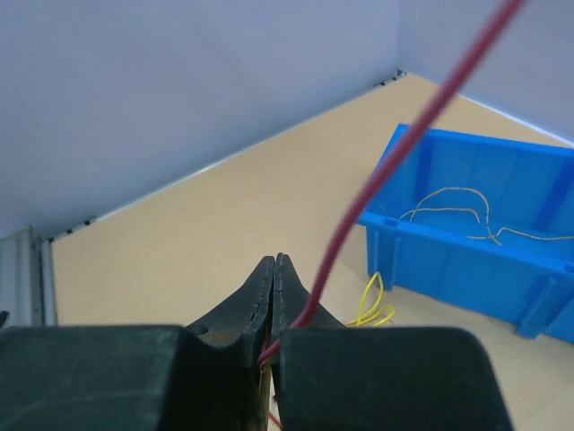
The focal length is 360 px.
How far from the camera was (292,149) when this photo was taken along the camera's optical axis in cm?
59.1

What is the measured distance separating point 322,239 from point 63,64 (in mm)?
400

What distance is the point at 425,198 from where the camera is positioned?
16.99 inches

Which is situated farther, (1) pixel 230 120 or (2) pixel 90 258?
(1) pixel 230 120

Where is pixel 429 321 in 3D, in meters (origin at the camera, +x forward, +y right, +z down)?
(0.357, 0.142, 0.105)

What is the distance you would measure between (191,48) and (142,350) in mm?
561

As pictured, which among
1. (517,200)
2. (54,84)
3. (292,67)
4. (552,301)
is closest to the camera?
(552,301)

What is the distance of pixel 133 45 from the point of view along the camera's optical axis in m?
0.475

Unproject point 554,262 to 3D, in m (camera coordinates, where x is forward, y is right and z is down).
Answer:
(0.258, 0.196, 0.033)

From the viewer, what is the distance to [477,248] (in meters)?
0.278

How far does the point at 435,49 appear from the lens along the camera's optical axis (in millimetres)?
620

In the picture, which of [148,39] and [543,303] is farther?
[148,39]

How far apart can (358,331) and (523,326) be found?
0.363 meters

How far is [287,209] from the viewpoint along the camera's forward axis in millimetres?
498

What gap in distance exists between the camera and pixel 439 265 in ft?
1.060

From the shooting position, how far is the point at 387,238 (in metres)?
0.317

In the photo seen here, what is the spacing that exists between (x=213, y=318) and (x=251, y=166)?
509 millimetres

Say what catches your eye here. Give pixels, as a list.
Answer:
- dark red wire (395, 153)
